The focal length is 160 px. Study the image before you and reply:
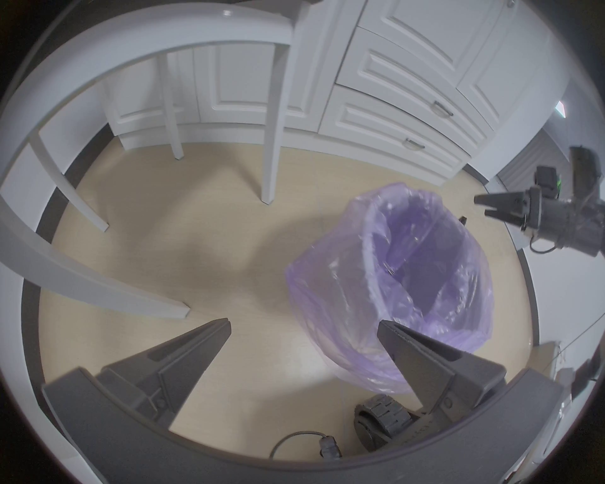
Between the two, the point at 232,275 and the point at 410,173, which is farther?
the point at 410,173

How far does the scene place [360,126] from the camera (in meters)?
0.481

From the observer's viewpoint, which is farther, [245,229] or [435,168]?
[435,168]

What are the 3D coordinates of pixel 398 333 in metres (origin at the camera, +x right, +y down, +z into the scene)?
(0.050, 0.047, 0.071)

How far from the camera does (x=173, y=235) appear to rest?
33.3 cm

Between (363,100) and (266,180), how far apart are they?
16.08 inches

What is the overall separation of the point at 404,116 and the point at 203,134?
0.713 meters

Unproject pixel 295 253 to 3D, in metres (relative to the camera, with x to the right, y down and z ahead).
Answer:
(-0.018, 0.025, 0.385)

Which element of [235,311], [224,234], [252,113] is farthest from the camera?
[252,113]

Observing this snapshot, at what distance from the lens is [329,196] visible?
0.493 meters

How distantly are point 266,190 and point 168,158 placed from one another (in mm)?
416

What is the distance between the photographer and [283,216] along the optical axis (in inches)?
16.63

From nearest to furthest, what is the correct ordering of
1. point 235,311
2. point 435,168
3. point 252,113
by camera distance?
point 235,311
point 252,113
point 435,168

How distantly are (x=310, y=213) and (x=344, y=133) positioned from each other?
13.40 inches

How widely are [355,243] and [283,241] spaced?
262mm

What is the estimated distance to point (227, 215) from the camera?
0.389 m

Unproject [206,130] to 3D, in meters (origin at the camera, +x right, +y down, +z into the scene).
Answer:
(-0.336, -0.391, 0.449)

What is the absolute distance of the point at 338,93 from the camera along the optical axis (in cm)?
37.7

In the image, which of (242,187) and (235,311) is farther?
(242,187)

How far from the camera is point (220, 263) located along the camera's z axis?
0.334 metres

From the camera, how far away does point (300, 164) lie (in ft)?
1.756

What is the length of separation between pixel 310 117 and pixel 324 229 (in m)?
0.374

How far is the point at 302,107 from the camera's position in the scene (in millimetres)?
420
